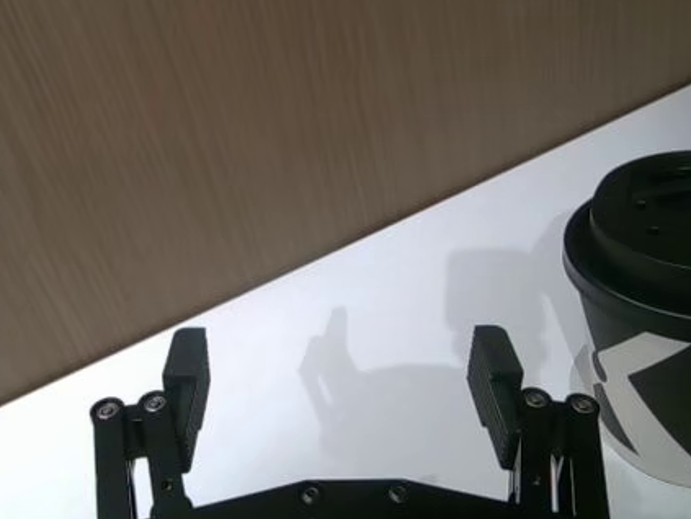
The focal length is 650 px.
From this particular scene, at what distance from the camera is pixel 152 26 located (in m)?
0.32

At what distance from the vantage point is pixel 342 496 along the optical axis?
0.13 m

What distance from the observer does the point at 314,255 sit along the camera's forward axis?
17.21 inches

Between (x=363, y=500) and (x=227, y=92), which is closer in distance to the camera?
(x=363, y=500)

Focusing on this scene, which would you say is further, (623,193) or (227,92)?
(227,92)

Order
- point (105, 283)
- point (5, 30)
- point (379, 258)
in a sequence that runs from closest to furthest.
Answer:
point (5, 30) < point (105, 283) < point (379, 258)

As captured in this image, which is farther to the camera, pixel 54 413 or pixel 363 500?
pixel 54 413

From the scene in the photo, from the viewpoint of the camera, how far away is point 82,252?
0.35m

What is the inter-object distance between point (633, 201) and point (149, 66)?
0.791 feet

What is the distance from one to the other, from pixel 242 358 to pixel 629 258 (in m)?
0.23

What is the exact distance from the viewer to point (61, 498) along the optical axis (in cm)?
30.6

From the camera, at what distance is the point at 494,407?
0.17 meters

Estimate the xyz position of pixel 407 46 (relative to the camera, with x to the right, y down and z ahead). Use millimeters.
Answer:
(39, -135, 401)

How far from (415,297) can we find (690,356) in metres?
0.19

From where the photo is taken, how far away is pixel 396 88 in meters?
0.41

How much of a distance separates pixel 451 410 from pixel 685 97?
1.251 ft

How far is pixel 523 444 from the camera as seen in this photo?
155mm

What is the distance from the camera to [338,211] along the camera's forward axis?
1.414ft

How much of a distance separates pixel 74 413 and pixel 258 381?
10.4 centimetres

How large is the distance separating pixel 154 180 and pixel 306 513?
26.6 cm

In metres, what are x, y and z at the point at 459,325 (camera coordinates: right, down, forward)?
(0.062, 0.036, 0.357)

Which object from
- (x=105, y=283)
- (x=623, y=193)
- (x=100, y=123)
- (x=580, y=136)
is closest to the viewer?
(x=623, y=193)

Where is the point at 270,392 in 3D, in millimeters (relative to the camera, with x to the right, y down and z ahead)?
(-40, 70, 342)
